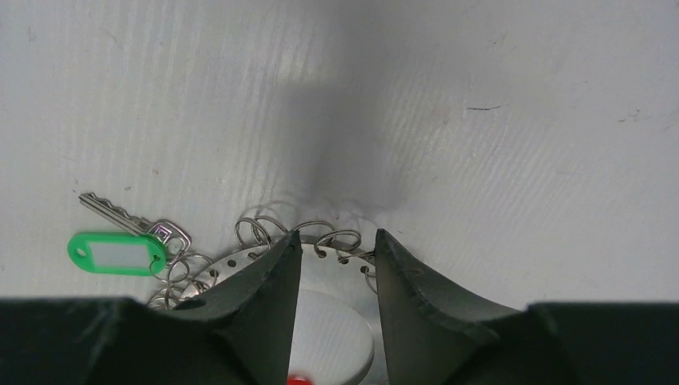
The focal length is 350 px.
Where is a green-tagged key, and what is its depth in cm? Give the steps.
Pixel: (106, 253)
Opposite edges: (68, 250), (165, 256)
Size in the image = √((165 - 68)² + (256 - 250)²) = 97 px
Real size ≈ 4.9 cm
Depth = focal length · real size / size in the image = 350 · 4.9 / 97 = 17.7 cm
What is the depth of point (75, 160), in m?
0.153
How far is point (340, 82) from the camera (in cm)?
14.1
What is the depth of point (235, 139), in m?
0.150
